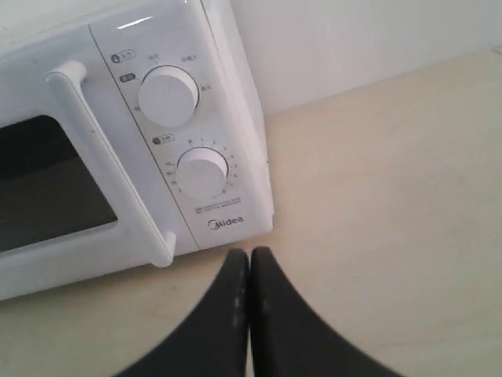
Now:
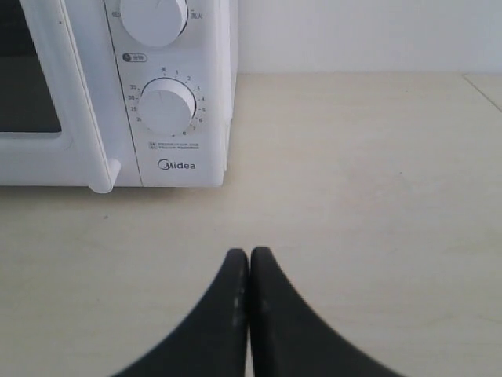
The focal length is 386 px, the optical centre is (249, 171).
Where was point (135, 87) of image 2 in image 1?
[170, 164]
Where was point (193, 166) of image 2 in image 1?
[240, 219]
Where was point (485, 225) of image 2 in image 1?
out of view
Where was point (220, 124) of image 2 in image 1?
[254, 174]
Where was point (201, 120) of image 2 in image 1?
[235, 176]
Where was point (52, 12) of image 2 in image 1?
[85, 124]
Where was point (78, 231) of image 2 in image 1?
[153, 306]
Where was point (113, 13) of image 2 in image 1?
[135, 108]
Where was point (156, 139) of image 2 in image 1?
[200, 204]
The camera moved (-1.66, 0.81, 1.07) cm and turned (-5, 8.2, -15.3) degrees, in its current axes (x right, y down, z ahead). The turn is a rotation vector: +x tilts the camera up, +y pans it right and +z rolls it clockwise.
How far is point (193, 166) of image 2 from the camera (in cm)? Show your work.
Same point in image 1: (240, 219)
Lens distortion: small
Corrected for the turn = (240, 219) rotated by (5, -8.2, 15.3) degrees = (177, 174)
Disparity in x = 177 - 193 = -16 px
Pixels from centre = 177 - 249 = -72 px
Depth = (focal length × move right - pixels from centre × move ahead) / disparity = (386 × (-1.66) - (-72) × 1.07) / (-16) = (-640.76 - (-77.04)) / (-16) = -563.72 / (-16) = 35.2 cm
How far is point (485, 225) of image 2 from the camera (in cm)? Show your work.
Same point in image 1: out of view, so can't triangulate
Depth ≈ 37.1 cm
